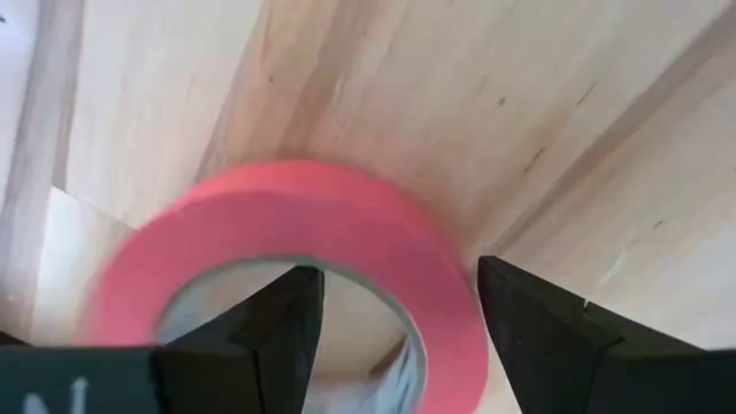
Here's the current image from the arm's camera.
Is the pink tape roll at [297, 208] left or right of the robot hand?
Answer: Left
